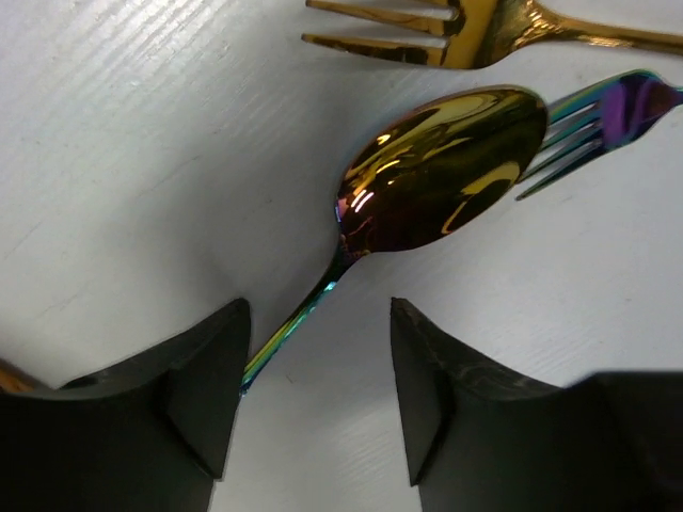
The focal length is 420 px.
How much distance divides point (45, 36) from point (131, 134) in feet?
0.094

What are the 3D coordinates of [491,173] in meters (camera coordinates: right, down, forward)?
(0.047, -0.026, 0.123)

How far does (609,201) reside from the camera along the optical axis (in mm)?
147

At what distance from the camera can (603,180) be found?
0.143 meters

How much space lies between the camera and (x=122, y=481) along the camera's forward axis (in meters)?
0.067

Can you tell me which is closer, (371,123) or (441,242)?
(371,123)

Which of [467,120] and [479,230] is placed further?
[479,230]

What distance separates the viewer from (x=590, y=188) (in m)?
0.143

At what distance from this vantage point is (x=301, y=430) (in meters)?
0.187

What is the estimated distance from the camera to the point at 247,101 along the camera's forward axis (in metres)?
0.116

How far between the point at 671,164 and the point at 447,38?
0.310 ft

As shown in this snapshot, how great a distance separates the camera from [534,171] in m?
0.137

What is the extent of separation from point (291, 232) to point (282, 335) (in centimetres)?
4.3

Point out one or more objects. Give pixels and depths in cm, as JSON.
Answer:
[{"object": "rainbow fork", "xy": [615, 108], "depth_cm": 12.9}, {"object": "gold fork", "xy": [467, 38], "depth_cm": 11.4}, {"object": "iridescent spoon", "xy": [443, 186], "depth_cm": 12.3}]

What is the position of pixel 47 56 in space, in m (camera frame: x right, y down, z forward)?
(-0.072, -0.051, 0.104)

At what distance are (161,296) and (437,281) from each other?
9.8cm

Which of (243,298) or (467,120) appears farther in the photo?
(243,298)

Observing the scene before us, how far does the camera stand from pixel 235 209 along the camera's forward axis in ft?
0.429
